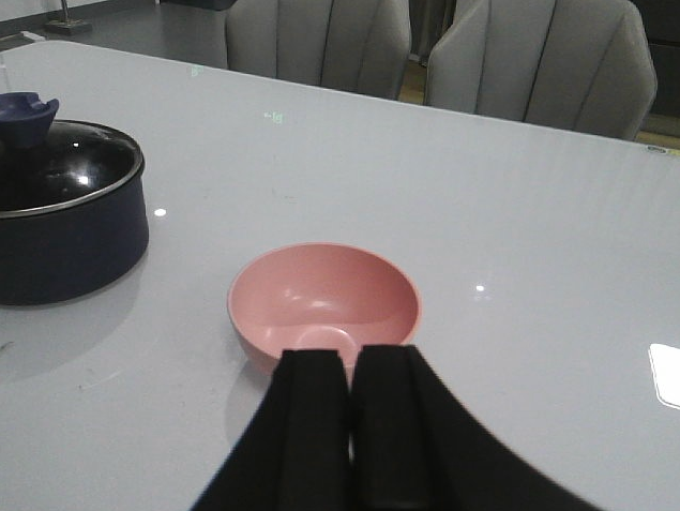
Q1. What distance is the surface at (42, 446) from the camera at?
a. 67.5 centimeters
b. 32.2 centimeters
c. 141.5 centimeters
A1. b

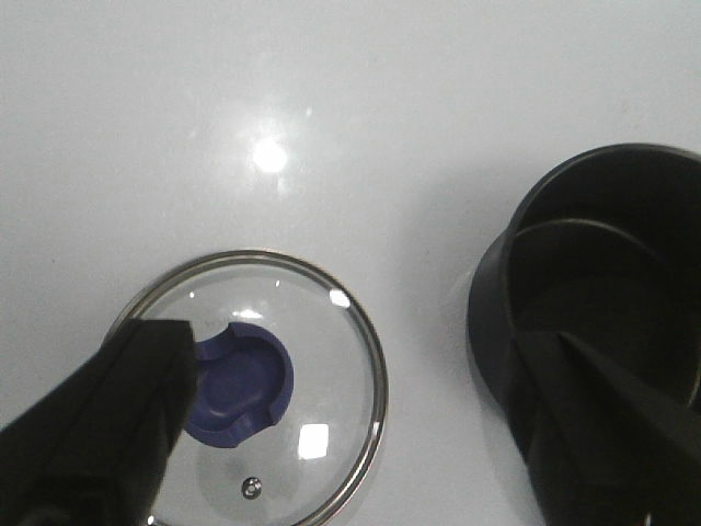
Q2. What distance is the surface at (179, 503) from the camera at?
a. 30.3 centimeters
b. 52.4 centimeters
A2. a

